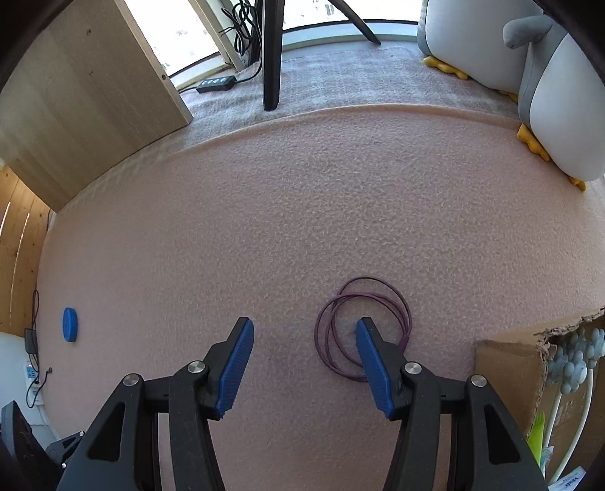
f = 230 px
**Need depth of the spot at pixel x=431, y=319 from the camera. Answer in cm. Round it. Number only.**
11

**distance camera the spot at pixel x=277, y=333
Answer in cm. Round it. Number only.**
13

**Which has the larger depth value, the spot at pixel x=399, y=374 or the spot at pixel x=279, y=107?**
spot at pixel x=279, y=107

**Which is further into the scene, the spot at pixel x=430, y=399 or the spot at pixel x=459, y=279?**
spot at pixel x=459, y=279

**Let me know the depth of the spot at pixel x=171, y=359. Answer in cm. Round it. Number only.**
15

